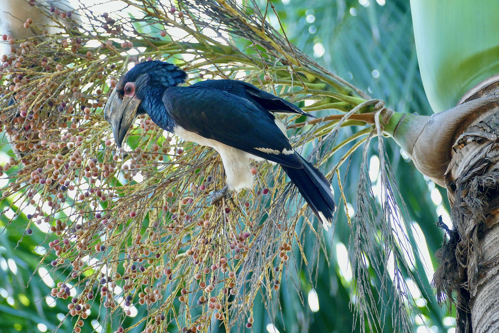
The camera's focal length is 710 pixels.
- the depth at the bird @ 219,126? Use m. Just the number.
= 1.326
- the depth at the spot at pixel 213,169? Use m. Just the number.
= 1.389
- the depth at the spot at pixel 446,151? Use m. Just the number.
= 1.286
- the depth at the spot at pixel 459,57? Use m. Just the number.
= 1.340
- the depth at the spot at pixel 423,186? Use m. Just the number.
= 1.630
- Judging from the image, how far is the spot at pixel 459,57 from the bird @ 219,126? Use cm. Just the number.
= 47.2
